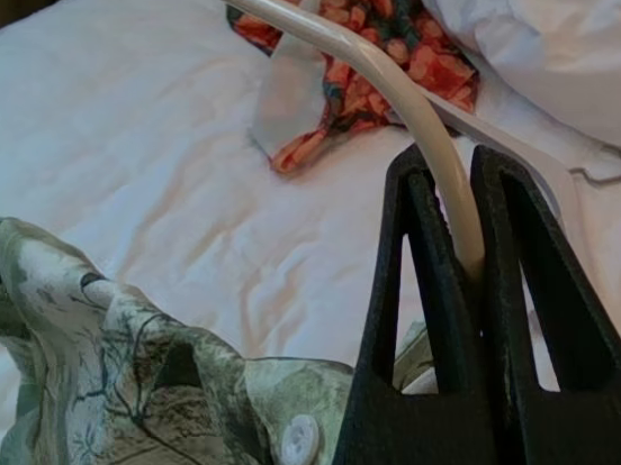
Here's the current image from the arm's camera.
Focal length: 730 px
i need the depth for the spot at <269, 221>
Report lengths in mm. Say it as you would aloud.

seven hundred seventy-two millimetres

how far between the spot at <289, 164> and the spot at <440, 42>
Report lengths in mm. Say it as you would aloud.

two hundred seventy-four millimetres

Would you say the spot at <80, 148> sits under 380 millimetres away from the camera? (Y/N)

N

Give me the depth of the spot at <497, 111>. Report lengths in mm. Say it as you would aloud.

eight hundred seventy-eight millimetres

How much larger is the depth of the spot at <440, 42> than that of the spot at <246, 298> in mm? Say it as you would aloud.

one hundred ninety-six millimetres

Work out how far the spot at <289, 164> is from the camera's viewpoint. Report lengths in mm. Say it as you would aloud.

eight hundred millimetres

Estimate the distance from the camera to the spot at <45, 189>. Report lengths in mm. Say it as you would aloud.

seven hundred ninety-three millimetres

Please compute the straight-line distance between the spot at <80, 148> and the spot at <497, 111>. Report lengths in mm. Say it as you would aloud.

four hundred ninety-one millimetres

